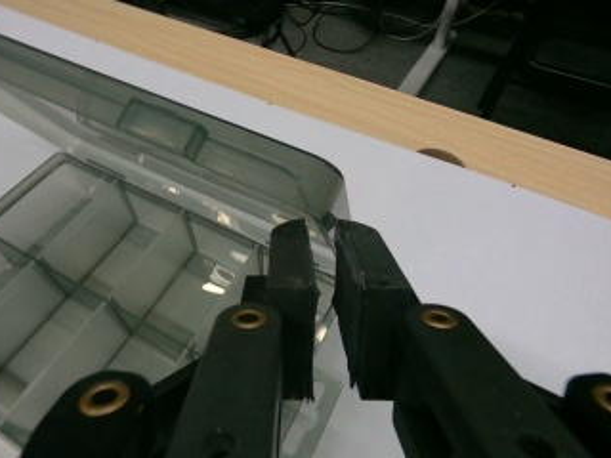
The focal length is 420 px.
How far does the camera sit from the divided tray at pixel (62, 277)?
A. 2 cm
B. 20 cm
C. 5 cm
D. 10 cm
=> B
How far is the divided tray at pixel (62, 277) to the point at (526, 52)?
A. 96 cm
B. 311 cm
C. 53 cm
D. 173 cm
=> A
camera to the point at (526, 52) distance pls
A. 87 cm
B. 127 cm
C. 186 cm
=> A
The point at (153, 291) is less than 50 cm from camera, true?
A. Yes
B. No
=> A
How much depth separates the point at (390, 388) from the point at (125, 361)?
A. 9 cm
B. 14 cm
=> B
